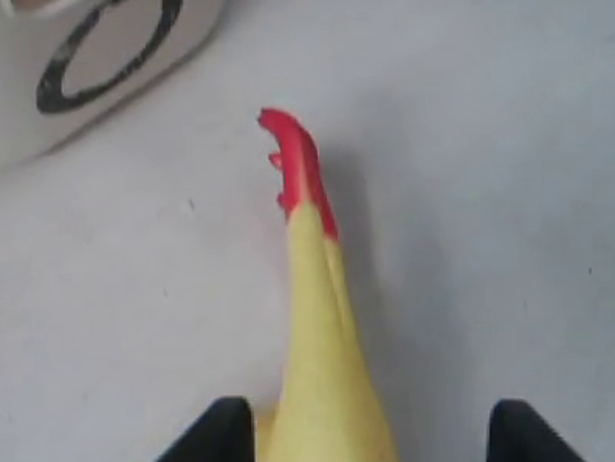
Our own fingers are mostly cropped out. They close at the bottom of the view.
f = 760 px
1. Would moving the gripper 100 mm in its pointing direction leave it still before the yellow chicken leg located at <332, 455>? Yes or no?
no
2. Report the yellow chicken leg located at <332, 455>'s offset above or below the gripper's aim line in the end effector's frame.
Just 58 mm down.
3. Left or right of the gripper: the yellow chicken leg located at <332, 455>?
Left, I think.
